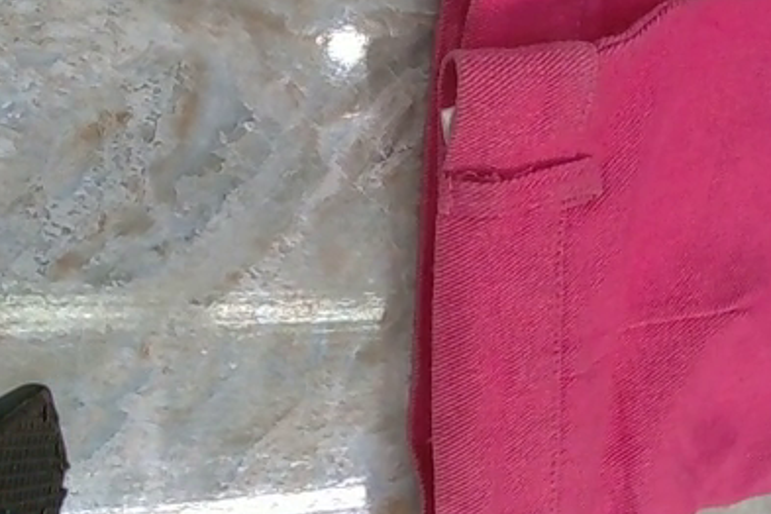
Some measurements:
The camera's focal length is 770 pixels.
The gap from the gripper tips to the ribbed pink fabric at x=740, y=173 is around 20 centimeters.
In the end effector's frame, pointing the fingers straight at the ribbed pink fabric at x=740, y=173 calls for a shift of 11 centimeters right and 5 centimeters down.
